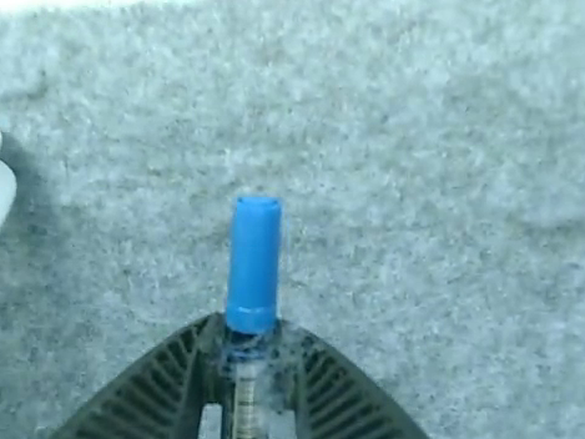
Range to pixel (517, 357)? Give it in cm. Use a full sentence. The depth of pixel (517, 357) is 16.0 centimetres.
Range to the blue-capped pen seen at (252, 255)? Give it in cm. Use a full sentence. The depth of the blue-capped pen seen at (252, 255) is 11.3 centimetres.
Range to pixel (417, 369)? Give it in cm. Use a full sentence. The depth of pixel (417, 369) is 16.3 centimetres.
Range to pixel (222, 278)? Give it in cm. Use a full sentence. The depth of pixel (222, 278) is 16.7 centimetres.
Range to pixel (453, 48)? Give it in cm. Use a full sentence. The depth of pixel (453, 48) is 15.6 centimetres.
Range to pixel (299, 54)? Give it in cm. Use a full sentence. The depth of pixel (299, 54) is 16.0 centimetres.
